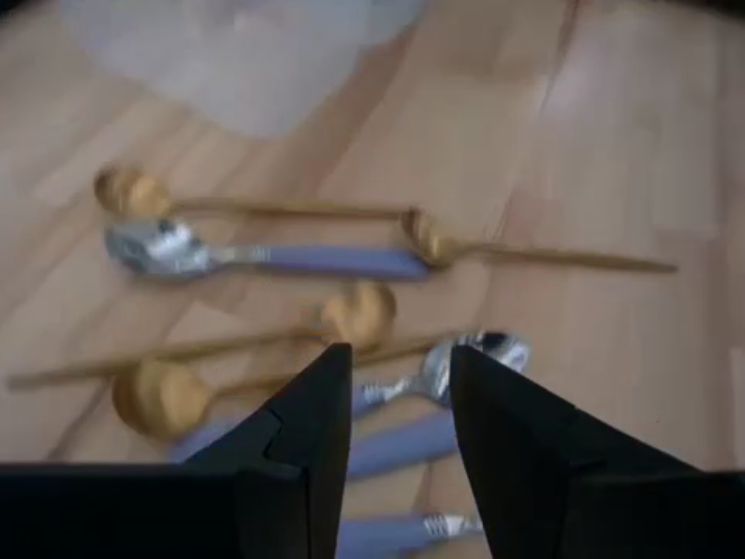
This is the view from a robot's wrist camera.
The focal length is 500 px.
<question>If paper is unrolled rightward across the image from beyond both, which of the lilac handle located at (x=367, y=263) or the silver spoon located at (x=157, y=246) vanishes under it second?</question>
<answer>the lilac handle</answer>
<question>A crop window starts centred on the image; to bring it closer to the silver spoon located at (x=157, y=246), should it slide right or left?</question>
<answer>left</answer>
